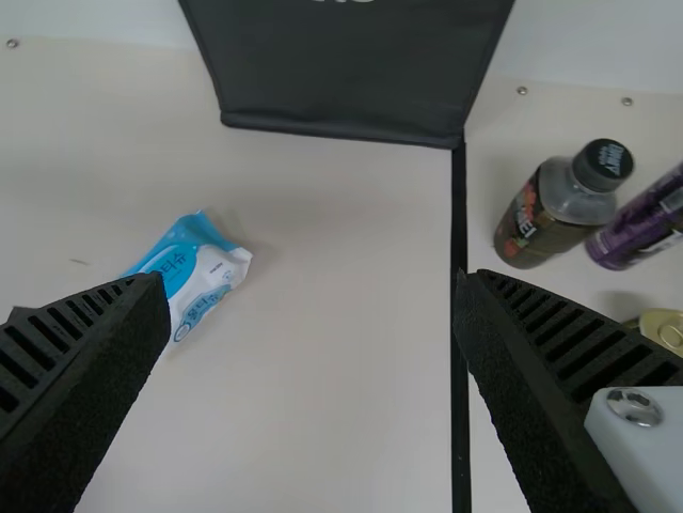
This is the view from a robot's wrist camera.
Any idea how wide the bottle at (x=566, y=202) is? A rough figure will do. 7 centimeters
Give the depth of the wet wipes pack at (x=200, y=264) relative to the camera. A rough figure will do. 40 centimeters
For my depth test, please say which of the black strip at (x=459, y=224) and the bottle at (x=566, y=202) is the farther object. the black strip
